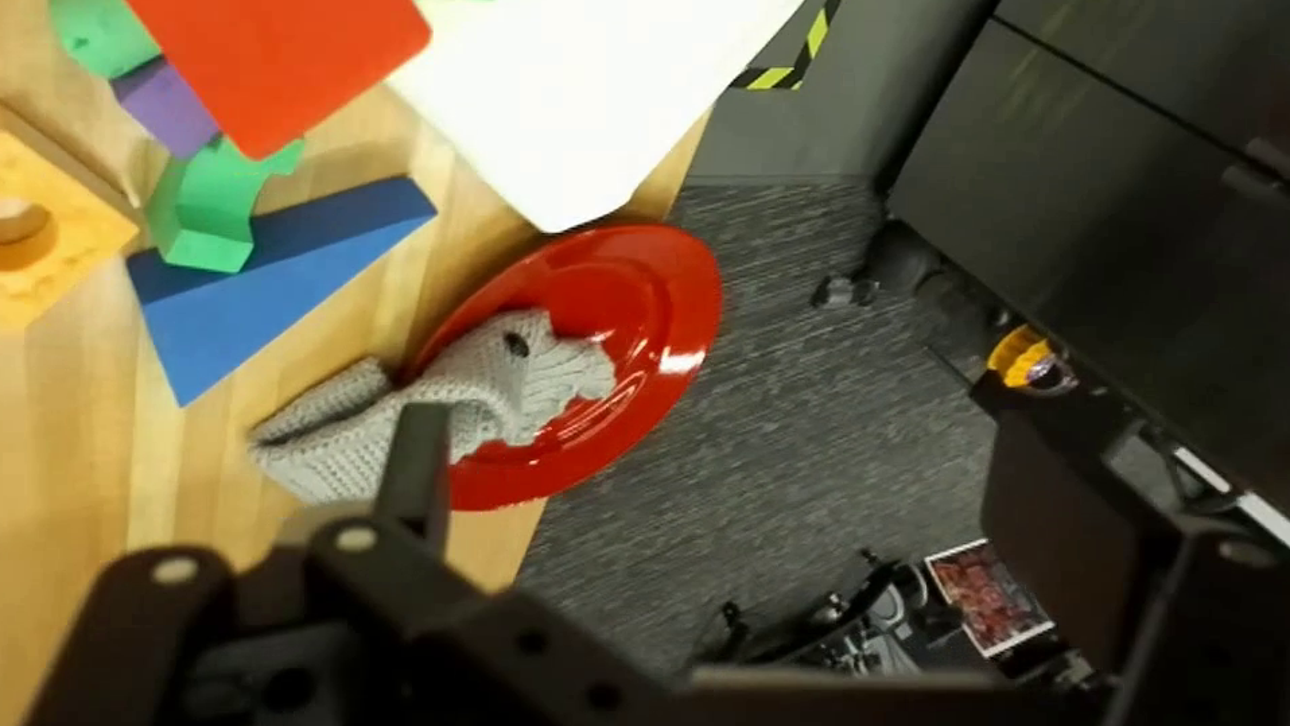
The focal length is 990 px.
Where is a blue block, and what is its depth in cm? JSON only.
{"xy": [221, 315], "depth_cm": 48.2}
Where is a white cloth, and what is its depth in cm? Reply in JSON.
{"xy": [508, 376], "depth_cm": 60.5}
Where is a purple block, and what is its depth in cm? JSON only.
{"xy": [155, 93], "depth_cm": 39.1}
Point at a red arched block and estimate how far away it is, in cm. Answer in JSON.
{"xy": [280, 33], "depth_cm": 32.7}
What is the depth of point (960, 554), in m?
5.18
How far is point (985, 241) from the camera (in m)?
2.62
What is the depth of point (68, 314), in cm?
48.2
